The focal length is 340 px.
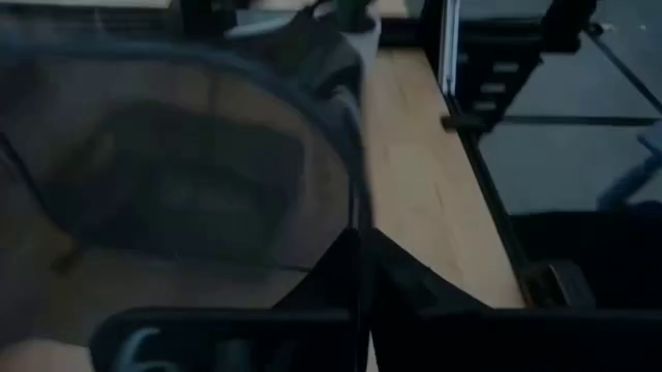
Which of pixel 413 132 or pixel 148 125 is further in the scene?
pixel 413 132

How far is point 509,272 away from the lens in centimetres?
34.1

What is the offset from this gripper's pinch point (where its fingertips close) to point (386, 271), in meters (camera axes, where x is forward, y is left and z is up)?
(-0.034, -0.002, 0.001)

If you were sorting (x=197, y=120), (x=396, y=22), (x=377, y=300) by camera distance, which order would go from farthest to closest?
(x=396, y=22) → (x=197, y=120) → (x=377, y=300)

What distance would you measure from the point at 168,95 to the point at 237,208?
0.284ft

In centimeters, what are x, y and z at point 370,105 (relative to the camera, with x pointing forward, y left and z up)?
(47.0, -5.2, 11.7)

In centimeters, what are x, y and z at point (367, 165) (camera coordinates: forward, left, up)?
(41.0, -4.1, 2.9)

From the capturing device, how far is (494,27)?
55.7cm

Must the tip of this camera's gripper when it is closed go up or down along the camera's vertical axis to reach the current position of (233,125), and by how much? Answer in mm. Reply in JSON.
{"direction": "up", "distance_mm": 61}

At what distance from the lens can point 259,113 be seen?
0.703 ft

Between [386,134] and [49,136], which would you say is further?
[386,134]

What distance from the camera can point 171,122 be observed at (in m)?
0.22

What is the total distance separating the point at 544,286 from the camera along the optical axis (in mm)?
301

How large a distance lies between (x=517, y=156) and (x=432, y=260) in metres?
0.22

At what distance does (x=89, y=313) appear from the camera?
0.878 feet

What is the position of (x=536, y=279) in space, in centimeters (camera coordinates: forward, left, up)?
(31.3, -19.1, -8.5)

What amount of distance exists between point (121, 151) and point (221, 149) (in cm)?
7.1

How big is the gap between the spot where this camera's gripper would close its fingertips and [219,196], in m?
0.16

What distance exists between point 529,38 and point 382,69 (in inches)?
10.42

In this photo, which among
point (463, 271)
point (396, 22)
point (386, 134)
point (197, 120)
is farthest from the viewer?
point (396, 22)

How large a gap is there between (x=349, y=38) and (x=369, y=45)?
0.04 meters

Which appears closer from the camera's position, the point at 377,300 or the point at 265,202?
the point at 377,300

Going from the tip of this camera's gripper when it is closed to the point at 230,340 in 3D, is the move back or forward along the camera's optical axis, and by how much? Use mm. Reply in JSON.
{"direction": "back", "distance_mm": 76}

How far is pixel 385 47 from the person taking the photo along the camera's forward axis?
1.810 feet

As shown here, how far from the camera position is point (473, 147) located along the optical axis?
440 millimetres

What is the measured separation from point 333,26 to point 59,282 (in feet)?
1.37

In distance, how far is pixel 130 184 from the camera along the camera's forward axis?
236 millimetres
